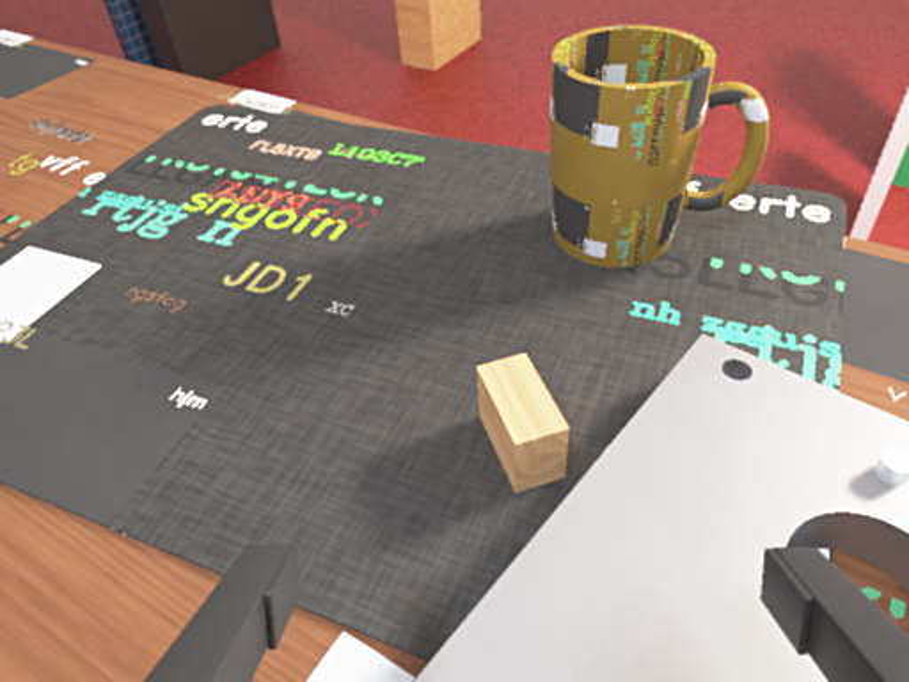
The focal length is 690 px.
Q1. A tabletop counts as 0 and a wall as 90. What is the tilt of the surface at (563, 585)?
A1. Around 0°

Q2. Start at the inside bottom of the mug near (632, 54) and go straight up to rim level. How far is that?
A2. Around 8.9 cm

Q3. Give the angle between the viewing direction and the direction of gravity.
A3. Around 47°

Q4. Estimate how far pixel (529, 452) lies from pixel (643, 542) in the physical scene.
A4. Around 4.9 cm

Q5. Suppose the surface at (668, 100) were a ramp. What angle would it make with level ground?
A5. Around 90°

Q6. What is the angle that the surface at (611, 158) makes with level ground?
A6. Around 88°

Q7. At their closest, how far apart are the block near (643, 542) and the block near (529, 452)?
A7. Around 1.3 cm

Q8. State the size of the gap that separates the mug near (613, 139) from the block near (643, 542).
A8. Around 7.4 cm

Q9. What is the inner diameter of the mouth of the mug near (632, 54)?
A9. Around 6.2 cm

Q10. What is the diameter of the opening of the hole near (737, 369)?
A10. Around 1.2 cm

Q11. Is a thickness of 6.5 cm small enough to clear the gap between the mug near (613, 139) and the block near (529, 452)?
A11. Yes

